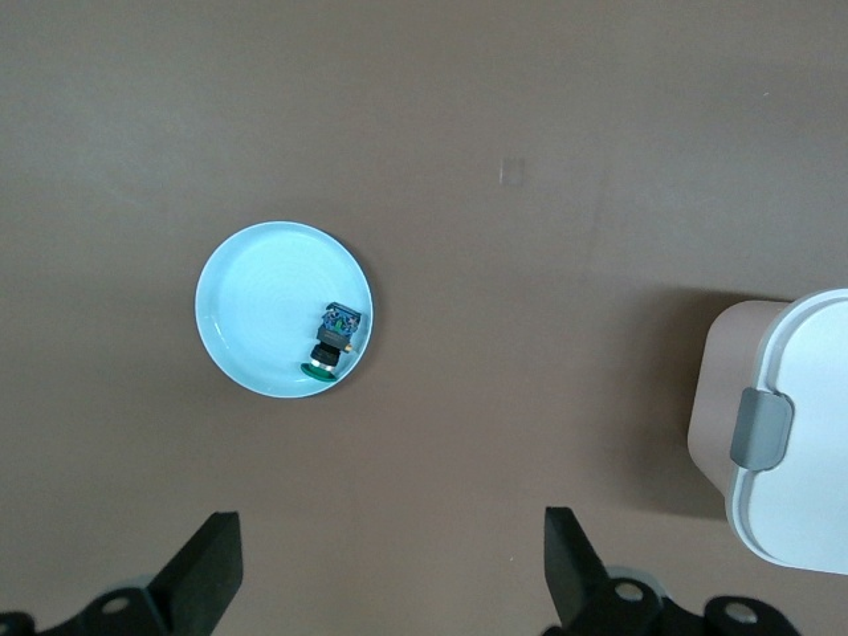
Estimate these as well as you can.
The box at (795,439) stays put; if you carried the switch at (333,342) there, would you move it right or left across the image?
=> Right.
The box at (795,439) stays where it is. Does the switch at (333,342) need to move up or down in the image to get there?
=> Down.
